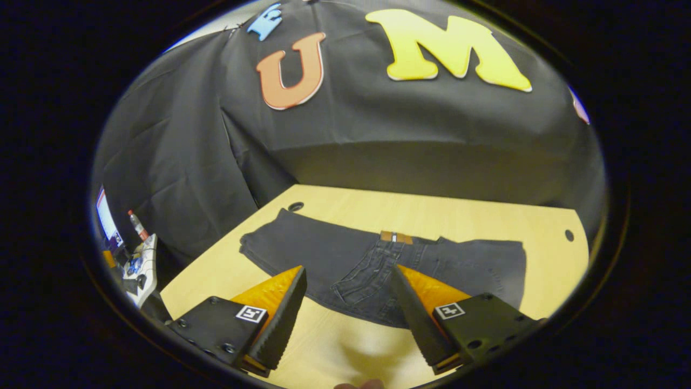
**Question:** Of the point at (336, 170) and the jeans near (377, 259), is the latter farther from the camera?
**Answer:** Nope

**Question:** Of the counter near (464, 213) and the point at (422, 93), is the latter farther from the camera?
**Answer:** Nope

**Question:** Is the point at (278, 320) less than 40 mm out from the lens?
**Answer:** Nope

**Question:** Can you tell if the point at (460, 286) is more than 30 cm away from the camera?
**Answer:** Nope

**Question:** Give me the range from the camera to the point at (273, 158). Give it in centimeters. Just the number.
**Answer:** 61.8

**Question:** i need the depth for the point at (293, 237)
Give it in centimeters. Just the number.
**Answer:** 38.0

